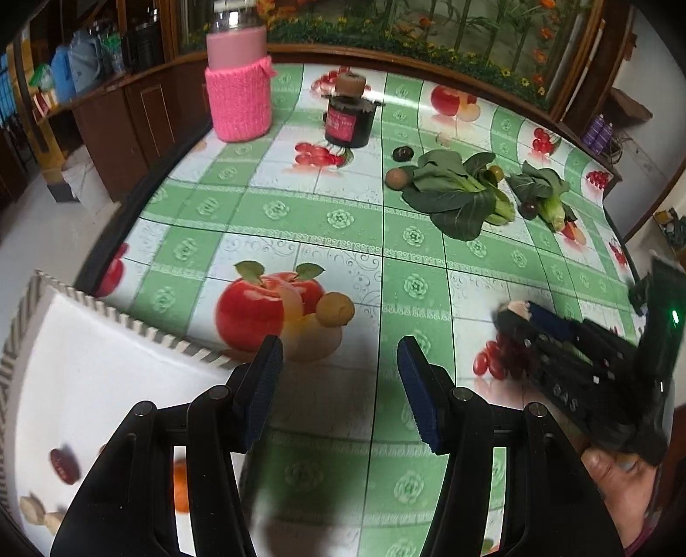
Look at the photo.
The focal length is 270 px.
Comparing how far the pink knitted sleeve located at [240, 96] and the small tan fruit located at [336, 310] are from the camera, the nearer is the small tan fruit.
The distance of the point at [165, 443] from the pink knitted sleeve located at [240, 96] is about 0.31 m.
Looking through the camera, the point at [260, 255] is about 0.20 m away.
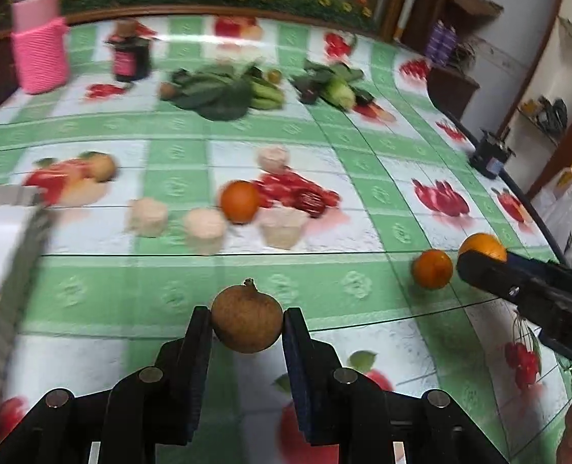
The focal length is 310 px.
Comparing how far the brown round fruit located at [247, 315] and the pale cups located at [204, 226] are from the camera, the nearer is the brown round fruit.
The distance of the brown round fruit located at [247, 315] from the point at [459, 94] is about 1.78 m.
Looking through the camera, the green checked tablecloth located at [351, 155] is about 0.34 m away.
